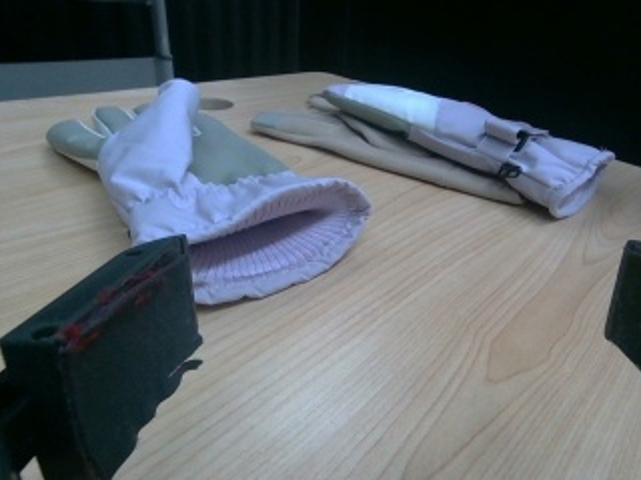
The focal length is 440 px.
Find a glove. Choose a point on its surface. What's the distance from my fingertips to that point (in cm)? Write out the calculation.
Where the fingertips would meet: pixel (397, 269), depth ≈ 11.4 cm
Glove: pixel (547, 165), depth ≈ 30.0 cm
Forward = object depth − fingertip depth = 30.0 − 11.4 = 18.6 cm
Right of the fingertips ≈ 12.0 cm
Down from the fingertips ≈ -6.0 cm
Total distance = √(forward² + right² + down²) = √(18.6² + 12.0² + (-6.0)²) = 22.9 cm
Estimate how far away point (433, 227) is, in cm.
27.8
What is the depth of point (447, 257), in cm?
25.0
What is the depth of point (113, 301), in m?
0.063
